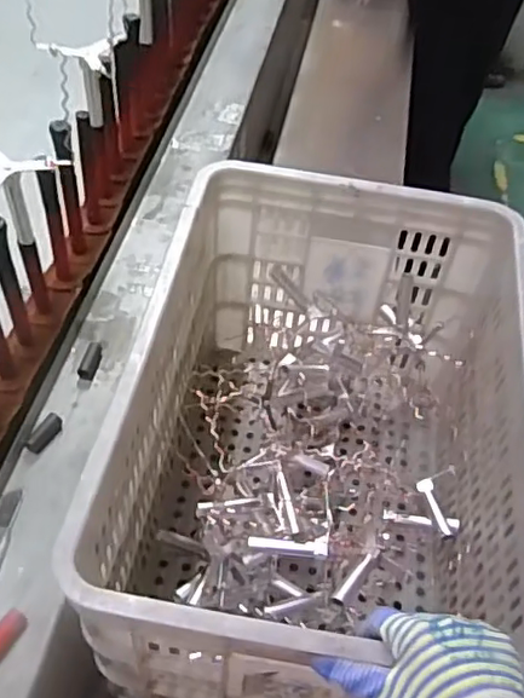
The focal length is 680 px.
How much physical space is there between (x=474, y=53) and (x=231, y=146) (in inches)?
47.02

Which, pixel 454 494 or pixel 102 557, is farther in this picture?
pixel 454 494

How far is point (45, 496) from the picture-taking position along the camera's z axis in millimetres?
613

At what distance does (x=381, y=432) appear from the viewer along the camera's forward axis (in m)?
0.926

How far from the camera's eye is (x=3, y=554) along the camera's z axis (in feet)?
1.860

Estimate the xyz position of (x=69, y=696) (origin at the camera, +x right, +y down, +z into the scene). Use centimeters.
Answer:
(-18.7, 33.6, 61.9)

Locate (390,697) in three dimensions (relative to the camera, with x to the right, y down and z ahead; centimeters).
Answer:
(7.8, 21.2, 39.0)

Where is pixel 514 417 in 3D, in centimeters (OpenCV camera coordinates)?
(22.2, 6.2, 59.7)

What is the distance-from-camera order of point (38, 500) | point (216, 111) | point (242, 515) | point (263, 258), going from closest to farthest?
point (38, 500)
point (242, 515)
point (263, 258)
point (216, 111)

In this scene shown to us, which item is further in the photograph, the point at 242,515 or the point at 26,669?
the point at 242,515

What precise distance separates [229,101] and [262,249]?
41.5 centimetres

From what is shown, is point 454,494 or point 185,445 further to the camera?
point 185,445

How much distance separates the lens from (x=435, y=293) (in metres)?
0.891

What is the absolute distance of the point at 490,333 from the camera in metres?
0.770

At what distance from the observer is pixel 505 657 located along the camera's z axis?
1.296ft

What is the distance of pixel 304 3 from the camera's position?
1.986 meters

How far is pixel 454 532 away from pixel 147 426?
32.9cm

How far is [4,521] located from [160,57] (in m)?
0.734

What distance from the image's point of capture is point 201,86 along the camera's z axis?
1212 mm

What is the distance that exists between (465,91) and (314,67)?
0.597 meters

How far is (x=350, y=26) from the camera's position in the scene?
199.0 cm

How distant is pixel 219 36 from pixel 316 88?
371 mm

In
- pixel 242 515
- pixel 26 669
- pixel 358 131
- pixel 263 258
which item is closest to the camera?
pixel 26 669
